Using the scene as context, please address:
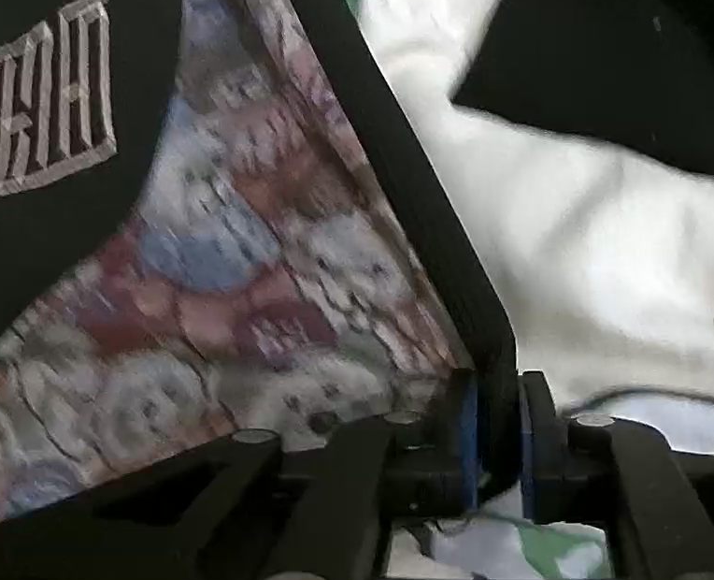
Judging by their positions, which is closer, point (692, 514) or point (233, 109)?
point (692, 514)

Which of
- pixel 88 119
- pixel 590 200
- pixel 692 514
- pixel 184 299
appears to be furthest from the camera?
pixel 88 119

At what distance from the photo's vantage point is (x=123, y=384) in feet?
0.676

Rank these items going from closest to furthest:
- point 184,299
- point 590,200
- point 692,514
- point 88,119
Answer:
point 692,514
point 590,200
point 184,299
point 88,119

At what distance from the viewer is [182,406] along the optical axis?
199mm

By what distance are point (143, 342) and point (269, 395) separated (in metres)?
0.046

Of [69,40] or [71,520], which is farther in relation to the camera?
[69,40]

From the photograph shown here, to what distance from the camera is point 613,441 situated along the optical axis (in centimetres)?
9.0

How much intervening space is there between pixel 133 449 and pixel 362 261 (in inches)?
3.62

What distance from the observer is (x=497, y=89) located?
200 millimetres

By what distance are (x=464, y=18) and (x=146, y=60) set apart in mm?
117

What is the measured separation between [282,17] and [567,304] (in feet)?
0.380

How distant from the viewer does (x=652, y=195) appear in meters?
0.175

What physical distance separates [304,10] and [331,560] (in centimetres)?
16.1

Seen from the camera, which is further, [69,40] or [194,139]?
[69,40]

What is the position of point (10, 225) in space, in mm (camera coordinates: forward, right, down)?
(233, -130, -20)

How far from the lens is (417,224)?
151 mm

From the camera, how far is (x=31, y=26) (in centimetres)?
26.1

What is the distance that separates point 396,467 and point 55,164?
7.66 inches

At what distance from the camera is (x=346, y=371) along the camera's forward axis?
18.6 cm

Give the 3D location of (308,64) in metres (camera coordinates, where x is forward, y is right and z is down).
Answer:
(0.185, -0.015, -0.062)

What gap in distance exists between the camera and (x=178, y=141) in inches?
8.69

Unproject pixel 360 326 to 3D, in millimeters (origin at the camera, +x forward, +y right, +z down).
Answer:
(184, 1, 10)
